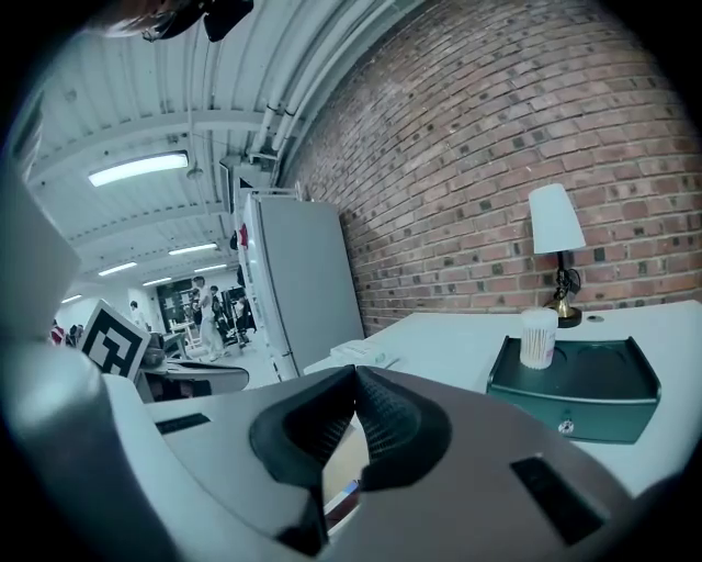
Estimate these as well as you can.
Measure point (475,152) to point (340,204), straight line. (Unit: millimetres)
=> Roughly 914 millimetres
Please tell me the depth of point (475,152) as seen from the camera. (Unit: millimetres)
=> Roughly 465 millimetres
the depth at point (415,205) (millimetres)?
=> Roughly 735 millimetres
Let me know the depth of point (340,204). (Unit: millimetres)
=> Roughly 1173 millimetres
Does the camera see point (213,214) from a shorter distance than point (225,258)? Answer yes or no.
=> Yes
how far away is point (213,214) from point (225,258)
(Unit: millimetres)
=> Roughly 1214 millimetres
Which sits closer to the camera, point (239,334) or point (406,322), in this frame?
=> Point (406,322)
What's the length of the vector from point (406,322) to point (239,334) (millimetres)?
=> Roughly 3905 millimetres
